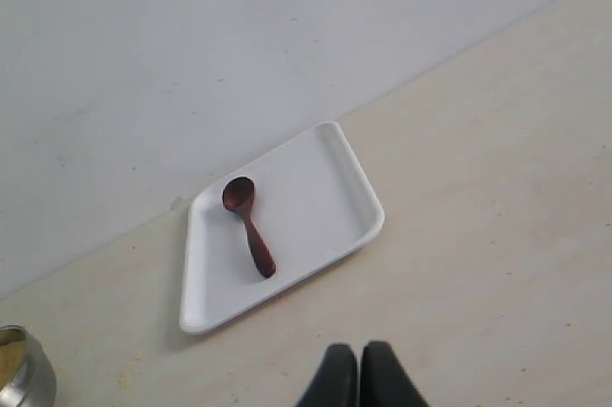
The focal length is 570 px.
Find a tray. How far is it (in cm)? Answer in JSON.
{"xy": [330, 187], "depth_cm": 56.1}
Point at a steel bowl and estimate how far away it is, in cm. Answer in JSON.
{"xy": [12, 396], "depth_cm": 42.4}
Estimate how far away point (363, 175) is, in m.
0.529
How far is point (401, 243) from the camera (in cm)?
44.4
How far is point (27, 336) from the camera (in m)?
0.467
